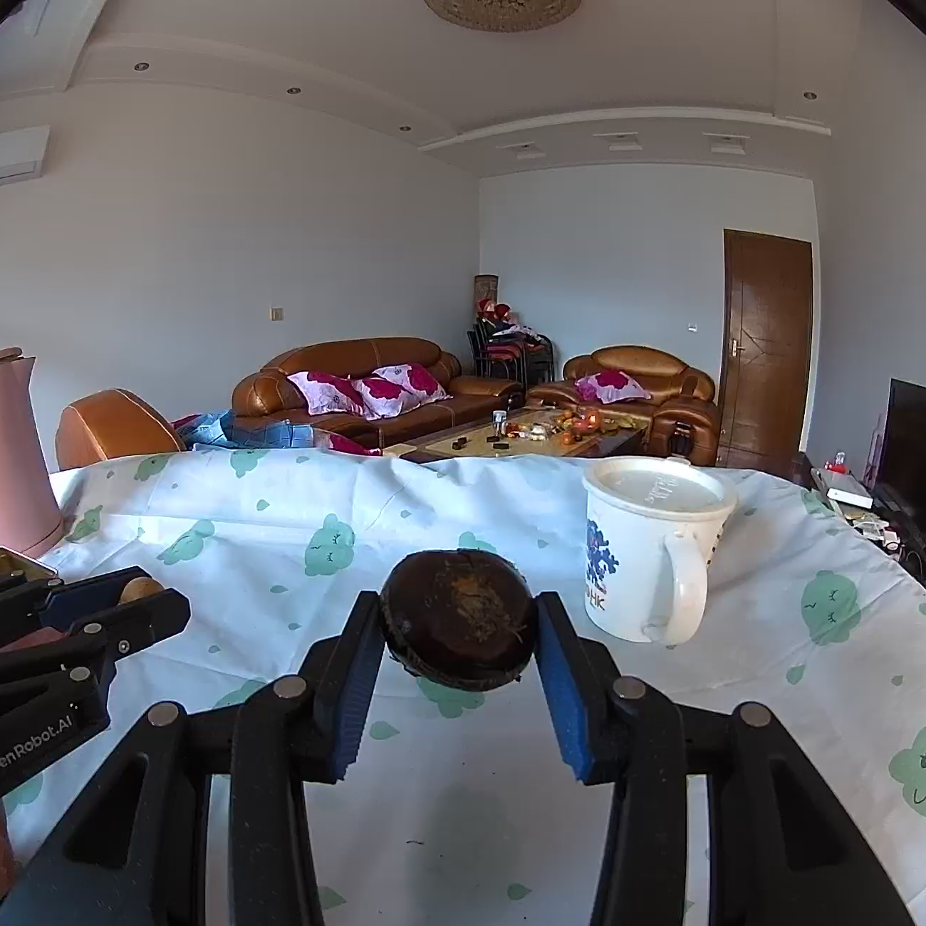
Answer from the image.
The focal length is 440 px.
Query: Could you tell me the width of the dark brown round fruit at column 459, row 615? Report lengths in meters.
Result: 0.038 meters
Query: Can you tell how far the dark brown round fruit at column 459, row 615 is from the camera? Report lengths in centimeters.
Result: 10.4 centimeters
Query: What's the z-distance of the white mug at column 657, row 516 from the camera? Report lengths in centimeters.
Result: 20.9 centimeters
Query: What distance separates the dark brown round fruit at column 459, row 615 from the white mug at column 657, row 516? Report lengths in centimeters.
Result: 14.9 centimeters
